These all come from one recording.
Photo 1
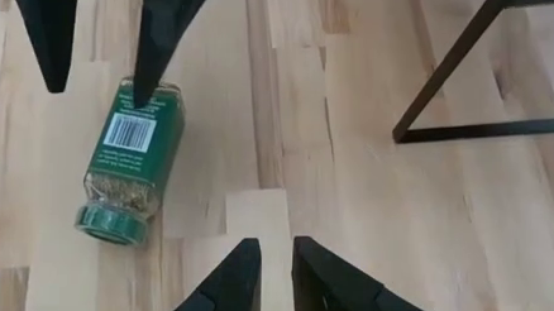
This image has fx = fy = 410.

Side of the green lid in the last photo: left.
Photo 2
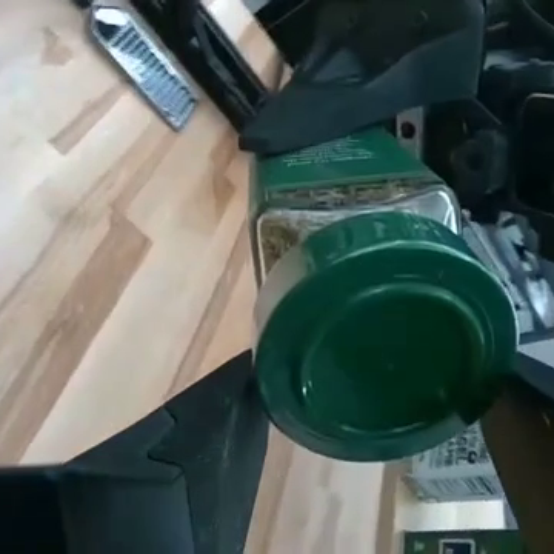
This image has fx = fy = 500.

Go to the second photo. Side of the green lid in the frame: right.
